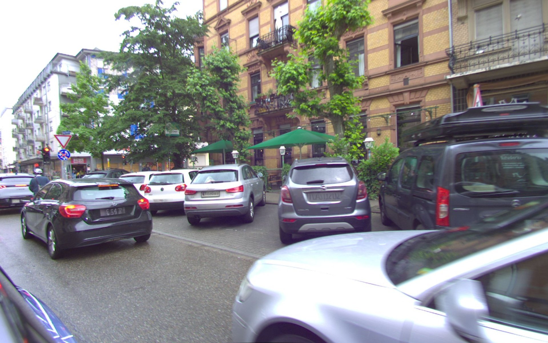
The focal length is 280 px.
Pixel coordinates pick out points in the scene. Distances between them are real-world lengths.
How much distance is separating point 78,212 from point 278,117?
13.8 meters

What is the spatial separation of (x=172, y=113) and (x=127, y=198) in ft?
47.7

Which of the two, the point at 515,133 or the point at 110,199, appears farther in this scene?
the point at 110,199

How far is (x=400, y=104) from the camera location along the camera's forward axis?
13.0 m

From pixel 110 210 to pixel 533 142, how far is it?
21.3 feet

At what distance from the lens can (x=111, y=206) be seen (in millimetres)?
5321

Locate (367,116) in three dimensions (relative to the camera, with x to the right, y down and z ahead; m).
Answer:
(4.81, -2.57, 14.04)

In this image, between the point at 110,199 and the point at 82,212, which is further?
the point at 110,199

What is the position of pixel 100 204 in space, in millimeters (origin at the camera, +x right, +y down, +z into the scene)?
(-3119, 601, 5254)

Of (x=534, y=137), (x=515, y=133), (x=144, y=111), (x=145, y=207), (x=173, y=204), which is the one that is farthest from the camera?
(x=144, y=111)

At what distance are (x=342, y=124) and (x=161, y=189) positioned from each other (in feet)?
24.5

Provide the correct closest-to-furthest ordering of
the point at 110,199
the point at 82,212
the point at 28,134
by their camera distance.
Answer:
the point at 82,212 → the point at 110,199 → the point at 28,134

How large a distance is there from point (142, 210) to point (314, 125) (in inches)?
478

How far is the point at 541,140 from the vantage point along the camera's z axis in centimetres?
331

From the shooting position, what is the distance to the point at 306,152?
54.3 ft

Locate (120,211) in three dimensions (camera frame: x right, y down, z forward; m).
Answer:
(-2.87, 0.76, 5.47)

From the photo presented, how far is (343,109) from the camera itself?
37.6ft

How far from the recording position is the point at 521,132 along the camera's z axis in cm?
368

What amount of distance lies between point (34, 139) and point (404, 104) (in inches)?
2382

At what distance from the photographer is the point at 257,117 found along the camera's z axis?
1779 centimetres

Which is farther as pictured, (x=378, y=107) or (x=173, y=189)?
(x=378, y=107)

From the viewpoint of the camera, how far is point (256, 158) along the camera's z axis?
1966cm

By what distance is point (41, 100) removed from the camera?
43.0 meters
